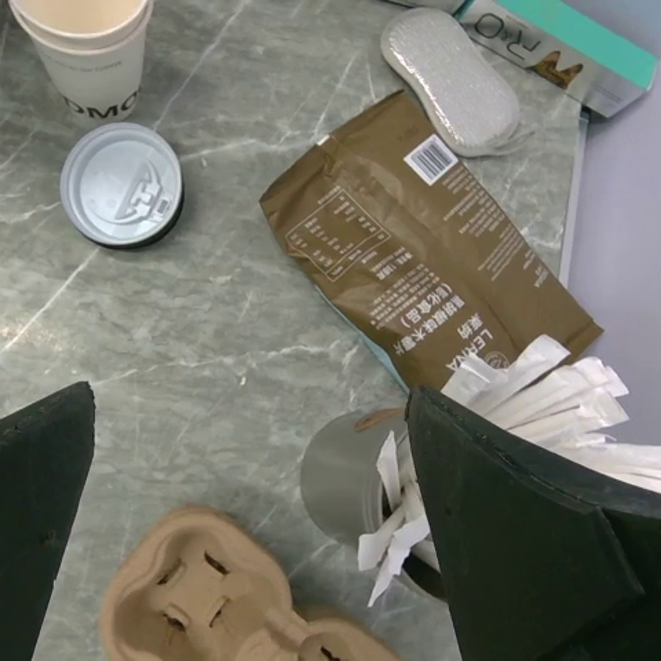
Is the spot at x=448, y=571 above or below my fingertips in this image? Below.
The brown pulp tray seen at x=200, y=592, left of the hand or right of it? Left.
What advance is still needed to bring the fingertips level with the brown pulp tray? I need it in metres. 0.015 metres.
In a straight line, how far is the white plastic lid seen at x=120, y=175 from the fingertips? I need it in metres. 0.316 metres.
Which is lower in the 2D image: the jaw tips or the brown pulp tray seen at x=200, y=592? The brown pulp tray seen at x=200, y=592.
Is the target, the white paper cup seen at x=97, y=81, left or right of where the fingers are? Left.
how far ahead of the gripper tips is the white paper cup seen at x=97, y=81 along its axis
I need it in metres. 0.289 metres.
